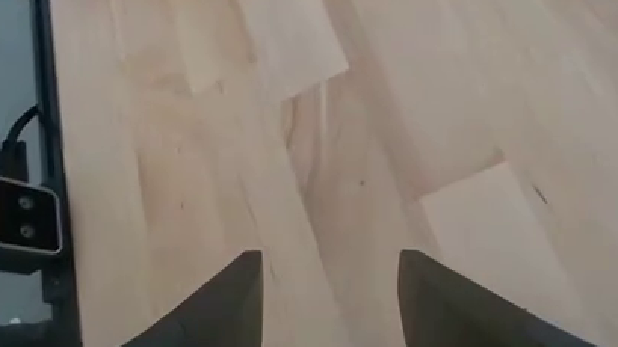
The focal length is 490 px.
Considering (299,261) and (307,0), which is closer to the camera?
(299,261)

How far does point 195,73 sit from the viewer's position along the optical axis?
0.975ft

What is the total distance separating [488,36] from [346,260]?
12.4 cm

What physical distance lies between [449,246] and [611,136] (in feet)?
0.255

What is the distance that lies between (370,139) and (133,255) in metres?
0.148

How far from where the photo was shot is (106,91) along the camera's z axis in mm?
323

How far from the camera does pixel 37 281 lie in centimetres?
29.2

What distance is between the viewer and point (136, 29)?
1.083 ft

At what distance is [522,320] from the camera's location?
0.242ft

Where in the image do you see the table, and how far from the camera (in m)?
(325, 302), 0.224 m

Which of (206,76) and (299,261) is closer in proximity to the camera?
(299,261)

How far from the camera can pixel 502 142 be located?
0.217 m

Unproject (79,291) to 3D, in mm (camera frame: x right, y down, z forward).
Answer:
(-135, 70, 280)

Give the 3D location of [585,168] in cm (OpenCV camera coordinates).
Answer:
(11.1, -0.2, 20.1)

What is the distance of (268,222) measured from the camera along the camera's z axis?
24.8 centimetres

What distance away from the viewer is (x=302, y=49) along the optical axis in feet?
0.894

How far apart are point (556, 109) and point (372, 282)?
10.8 centimetres

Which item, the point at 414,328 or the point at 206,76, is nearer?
the point at 414,328
